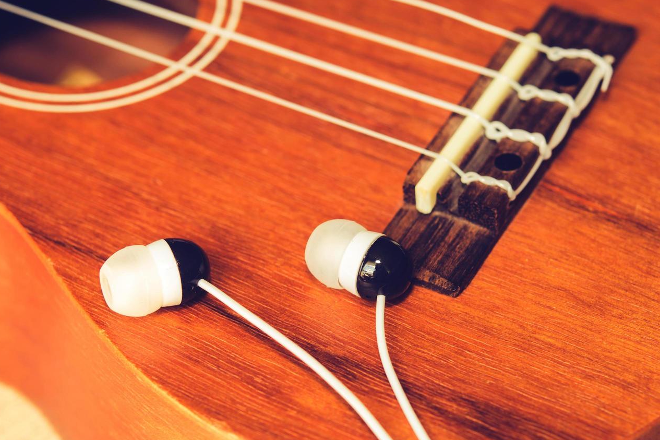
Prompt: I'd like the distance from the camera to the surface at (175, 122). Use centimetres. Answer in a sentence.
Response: The image puts the surface at (175, 122) at a depth of 26.6 cm.

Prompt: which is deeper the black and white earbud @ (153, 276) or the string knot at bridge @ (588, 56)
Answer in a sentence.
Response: Of the black and white earbud @ (153, 276) and the string knot at bridge @ (588, 56), the one sitting further away is the string knot at bridge.

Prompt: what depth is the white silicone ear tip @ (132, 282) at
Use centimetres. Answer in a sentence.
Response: In camera coordinates, the white silicone ear tip @ (132, 282) has a depth of 21.9 cm.

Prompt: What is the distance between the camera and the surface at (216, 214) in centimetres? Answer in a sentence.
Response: Relative to the camera, the surface at (216, 214) sits at a depth of 24.7 cm.

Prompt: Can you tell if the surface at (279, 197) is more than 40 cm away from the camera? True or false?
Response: False

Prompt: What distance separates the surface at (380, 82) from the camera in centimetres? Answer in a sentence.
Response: The distance between the camera and the surface at (380, 82) comes out to 27.2 cm.

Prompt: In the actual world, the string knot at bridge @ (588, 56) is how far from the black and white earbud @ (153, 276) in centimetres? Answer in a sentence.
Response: A string stretched from the string knot at bridge @ (588, 56) to the black and white earbud @ (153, 276) would measure 11.1 cm.

